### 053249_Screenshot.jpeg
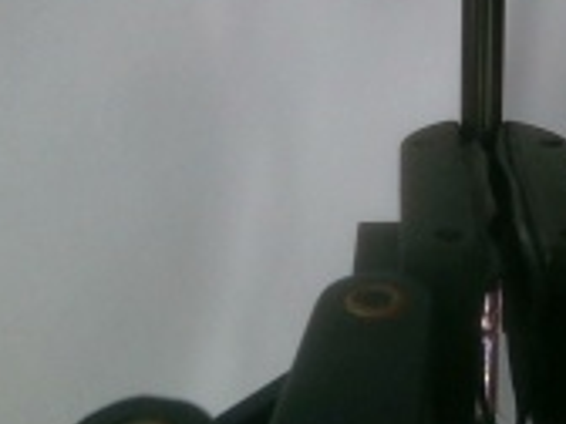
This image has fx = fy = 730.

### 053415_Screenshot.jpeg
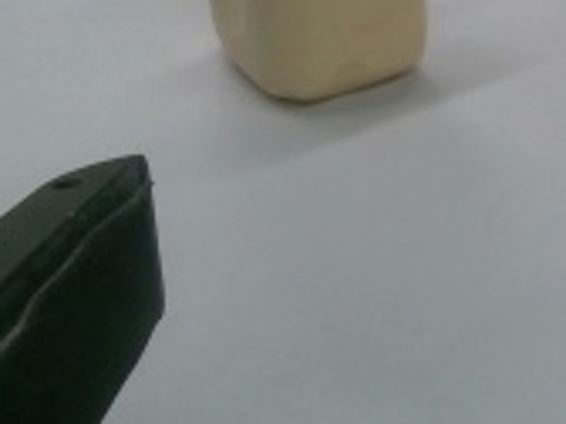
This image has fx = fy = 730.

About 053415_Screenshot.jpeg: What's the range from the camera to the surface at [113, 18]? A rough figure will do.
39 cm

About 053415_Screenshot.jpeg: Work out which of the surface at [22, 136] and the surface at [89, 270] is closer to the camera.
the surface at [89, 270]

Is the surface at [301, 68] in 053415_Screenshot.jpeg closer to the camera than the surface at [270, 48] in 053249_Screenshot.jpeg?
no

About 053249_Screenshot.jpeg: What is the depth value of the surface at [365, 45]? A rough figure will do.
18 cm

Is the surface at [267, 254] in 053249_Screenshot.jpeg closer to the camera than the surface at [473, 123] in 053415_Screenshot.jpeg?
yes

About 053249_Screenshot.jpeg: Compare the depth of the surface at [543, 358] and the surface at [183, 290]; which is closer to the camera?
the surface at [543, 358]

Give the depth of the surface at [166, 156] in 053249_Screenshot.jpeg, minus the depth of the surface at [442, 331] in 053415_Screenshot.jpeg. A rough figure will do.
-4 cm

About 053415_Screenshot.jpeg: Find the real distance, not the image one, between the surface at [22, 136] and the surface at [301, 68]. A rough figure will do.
11 cm

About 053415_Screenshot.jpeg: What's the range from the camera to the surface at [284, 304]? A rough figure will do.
23 cm

